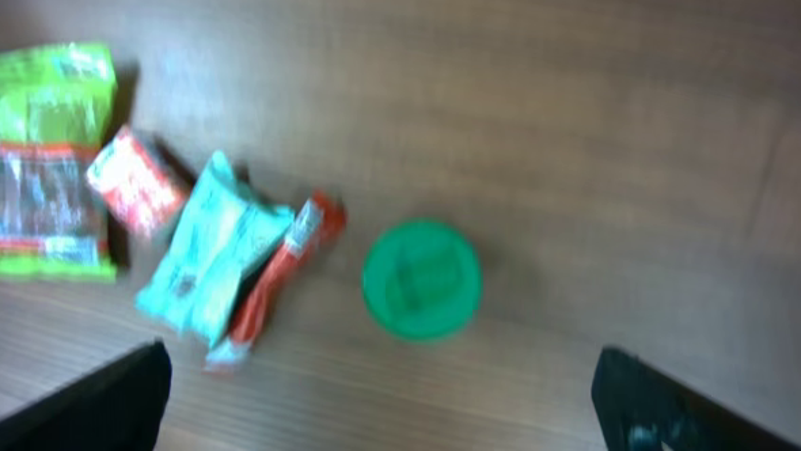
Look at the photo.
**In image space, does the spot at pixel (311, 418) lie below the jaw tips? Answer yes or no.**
Yes.

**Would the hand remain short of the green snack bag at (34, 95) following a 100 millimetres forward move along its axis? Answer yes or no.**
Yes

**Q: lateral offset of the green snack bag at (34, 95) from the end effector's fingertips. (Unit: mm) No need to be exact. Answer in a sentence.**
That's 266 millimetres left.

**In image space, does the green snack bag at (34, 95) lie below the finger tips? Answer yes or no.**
No.

